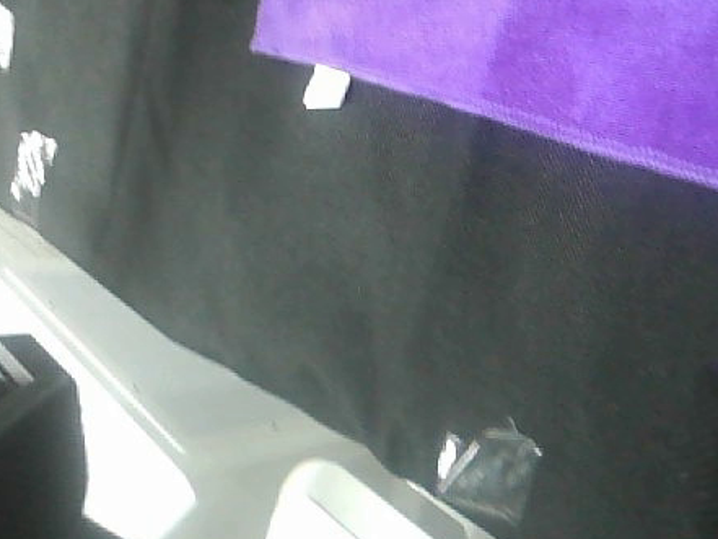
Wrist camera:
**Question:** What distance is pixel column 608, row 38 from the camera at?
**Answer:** 28.9cm or so.

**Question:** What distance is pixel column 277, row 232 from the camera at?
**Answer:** 42.6cm or so.

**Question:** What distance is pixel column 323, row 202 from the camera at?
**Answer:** 40.0cm or so.

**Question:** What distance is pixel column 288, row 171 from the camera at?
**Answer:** 42.0cm or so.

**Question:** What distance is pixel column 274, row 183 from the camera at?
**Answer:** 42.8cm or so.

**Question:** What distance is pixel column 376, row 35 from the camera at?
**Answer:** 37.3cm or so.

